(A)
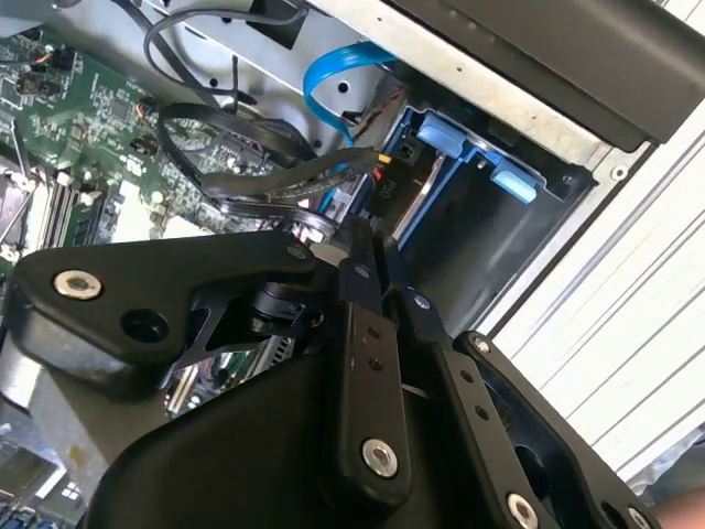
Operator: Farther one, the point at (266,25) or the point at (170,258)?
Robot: point at (266,25)
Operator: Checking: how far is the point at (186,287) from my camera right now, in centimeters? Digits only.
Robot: 8.4
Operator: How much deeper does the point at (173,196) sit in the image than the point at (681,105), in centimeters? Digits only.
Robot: 19.3
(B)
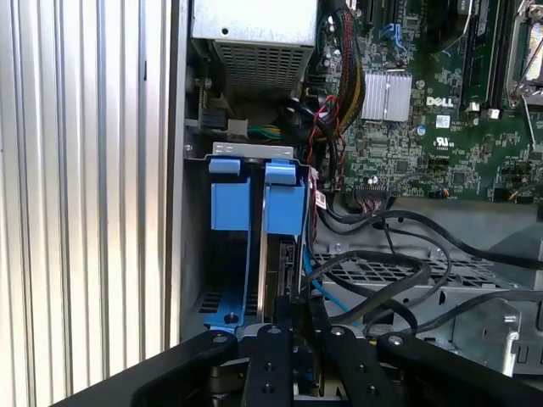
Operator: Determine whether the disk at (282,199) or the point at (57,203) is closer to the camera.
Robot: disk at (282,199)
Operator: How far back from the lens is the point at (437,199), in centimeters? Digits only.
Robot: 33.8
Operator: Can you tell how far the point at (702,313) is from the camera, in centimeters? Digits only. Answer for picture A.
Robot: 33.0
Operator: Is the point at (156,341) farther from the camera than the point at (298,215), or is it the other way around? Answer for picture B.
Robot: point at (156,341)
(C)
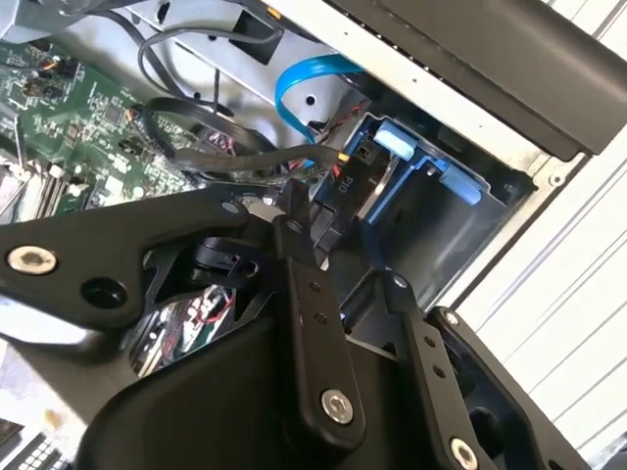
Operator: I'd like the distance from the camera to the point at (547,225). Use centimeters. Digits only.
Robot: 30.6
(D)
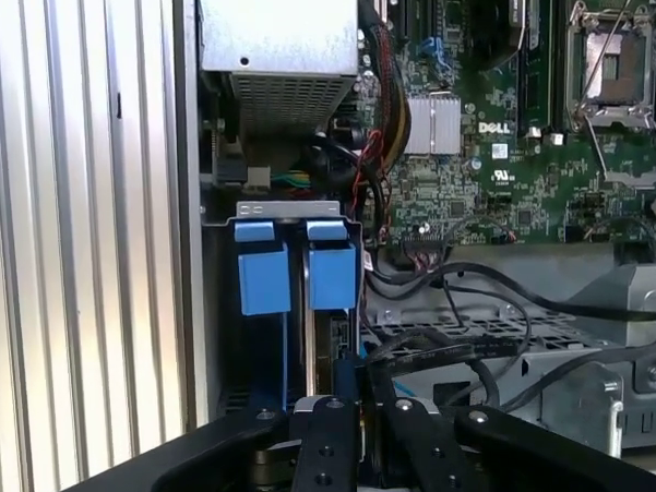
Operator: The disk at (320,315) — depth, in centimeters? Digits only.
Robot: 19.2
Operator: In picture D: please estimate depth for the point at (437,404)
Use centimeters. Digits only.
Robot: 26.1
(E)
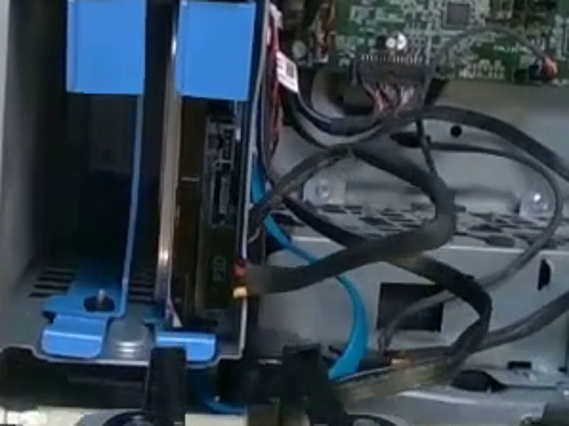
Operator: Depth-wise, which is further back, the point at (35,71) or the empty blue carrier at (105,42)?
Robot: point at (35,71)
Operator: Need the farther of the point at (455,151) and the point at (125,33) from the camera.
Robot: point at (455,151)
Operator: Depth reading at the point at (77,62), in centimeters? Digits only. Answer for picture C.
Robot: 29.4
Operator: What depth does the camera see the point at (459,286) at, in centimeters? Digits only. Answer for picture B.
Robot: 25.8
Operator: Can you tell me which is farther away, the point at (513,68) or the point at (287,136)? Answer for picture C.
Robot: point at (287,136)
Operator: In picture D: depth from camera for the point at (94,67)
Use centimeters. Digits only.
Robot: 31.0
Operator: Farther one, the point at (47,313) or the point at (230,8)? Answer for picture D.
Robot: point at (47,313)
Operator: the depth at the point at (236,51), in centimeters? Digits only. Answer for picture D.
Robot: 16.7
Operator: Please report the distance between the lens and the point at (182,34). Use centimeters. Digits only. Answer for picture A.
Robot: 28.5
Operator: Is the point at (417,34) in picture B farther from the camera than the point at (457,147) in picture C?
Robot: yes
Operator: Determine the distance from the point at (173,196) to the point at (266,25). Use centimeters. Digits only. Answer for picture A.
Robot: 16.6
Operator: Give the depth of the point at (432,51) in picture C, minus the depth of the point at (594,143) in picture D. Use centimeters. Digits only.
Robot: -20.8
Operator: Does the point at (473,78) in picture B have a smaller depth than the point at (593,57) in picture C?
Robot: no
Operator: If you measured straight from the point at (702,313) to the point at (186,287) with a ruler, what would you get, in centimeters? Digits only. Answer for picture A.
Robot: 39.0
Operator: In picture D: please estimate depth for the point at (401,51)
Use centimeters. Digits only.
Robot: 32.1
